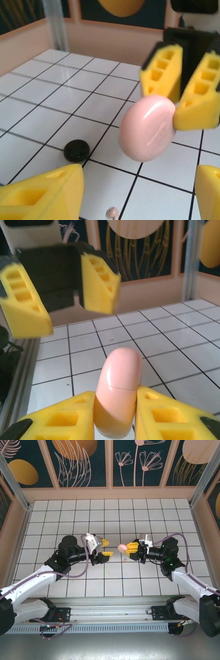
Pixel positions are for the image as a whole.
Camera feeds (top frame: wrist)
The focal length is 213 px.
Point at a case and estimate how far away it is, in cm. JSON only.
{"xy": [147, 127], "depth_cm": 13.7}
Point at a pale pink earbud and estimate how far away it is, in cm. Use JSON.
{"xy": [111, 213], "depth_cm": 31.7}
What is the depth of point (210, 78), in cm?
16.1
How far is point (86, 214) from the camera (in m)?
0.322
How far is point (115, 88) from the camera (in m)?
0.604
